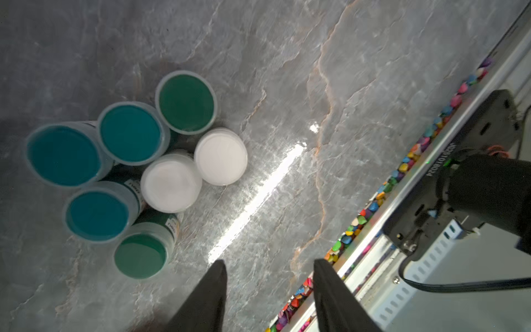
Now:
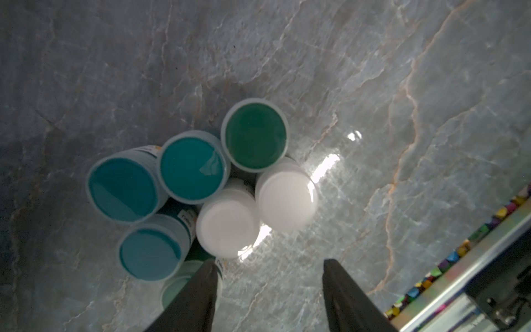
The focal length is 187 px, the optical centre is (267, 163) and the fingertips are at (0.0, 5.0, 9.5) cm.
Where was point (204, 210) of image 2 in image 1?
[147, 170]
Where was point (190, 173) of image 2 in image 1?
[130, 137]
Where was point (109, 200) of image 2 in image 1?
[51, 166]
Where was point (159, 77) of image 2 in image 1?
[95, 56]
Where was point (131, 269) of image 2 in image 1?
[78, 231]
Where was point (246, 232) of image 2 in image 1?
[188, 188]
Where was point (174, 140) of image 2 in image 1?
[111, 108]
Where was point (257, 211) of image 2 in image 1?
[197, 169]
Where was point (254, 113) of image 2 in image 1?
[183, 82]
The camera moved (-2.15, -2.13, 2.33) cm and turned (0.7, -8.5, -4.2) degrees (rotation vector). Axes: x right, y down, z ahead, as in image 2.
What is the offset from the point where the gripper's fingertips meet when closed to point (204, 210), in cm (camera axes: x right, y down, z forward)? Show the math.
In image 1: (147, 170)
Lens distortion: small
With the camera's turn undone = (147, 170) rotated by (-0.7, 8.5, 4.2) degrees = (183, 164)
Parallax in y = 164 - 210 = -46 px
Pixels from centre = 164 - 163 = 1 px
Depth = (focal length * move down - pixels from centre * move ahead) / parallax = (187 * (-2.13) - 1 * 2.33) / (-46) = (-398.31 - 2.33) / (-46) = -400.64 / (-46) = 8.7 cm
Right of the camera = (x - centre x) * depth / focal length = (204 - 267) * 8.7 / 187 = -2.9 cm
Down from the camera = (y - centre y) * depth / focal length = (210 - 163) * 8.7 / 187 = 2.2 cm
Offset = (right, down, depth) - fingertips = (-2.9, 2.2, 8.7) - (0.0, 5.0, 9.5) = (-2.9, -2.8, -0.8) cm
Would the fingertips close on that exact spot? no
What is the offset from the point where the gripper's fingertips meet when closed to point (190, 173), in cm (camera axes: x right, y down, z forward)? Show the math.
In image 1: (130, 137)
Lens distortion: small
With the camera's turn undone = (130, 137) rotated by (-0.7, 8.5, 4.2) degrees = (171, 133)
Parallax in y = 133 - 173 = -40 px
Pixels from centre = 133 - 163 = -30 px
Depth = (focal length * move down - pixels from centre * move ahead) / parallax = (187 * (-2.13) - (-30) * 2.33) / (-40) = (-398.31 - (-69.9)) / (-40) = -328.41 / (-40) = 8.2 cm
Right of the camera = (x - centre x) * depth / focal length = (190 - 267) * 8.2 / 187 = -3.4 cm
Down from the camera = (y - centre y) * depth / focal length = (173 - 163) * 8.2 / 187 = 0.4 cm
Offset = (right, down, depth) - fingertips = (-3.4, 0.4, 8.2) - (0.0, 5.0, 9.5) = (-3.4, -4.6, -1.3) cm
Would the fingertips close on that exact spot? no
